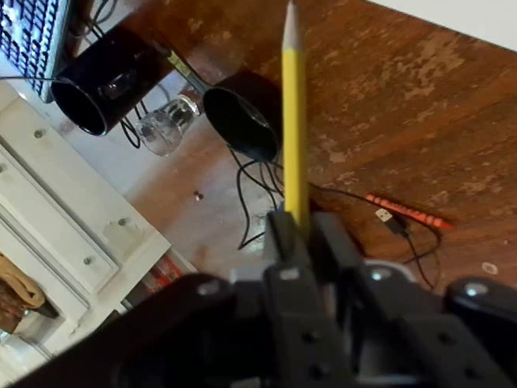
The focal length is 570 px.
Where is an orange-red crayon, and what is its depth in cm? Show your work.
Location: (422, 217)
Endpoints: (364, 197), (452, 228)
Apparent size = sqrt((452 - 364)^2 + (228 - 197)^2) = 93 px
Real size: about 8.3 cm
Distance = focal length * real size / apparent size = 570 * 8.3 / 93 = 50.9 cm
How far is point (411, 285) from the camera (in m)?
0.124
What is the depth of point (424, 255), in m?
0.560
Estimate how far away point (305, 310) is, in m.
0.107
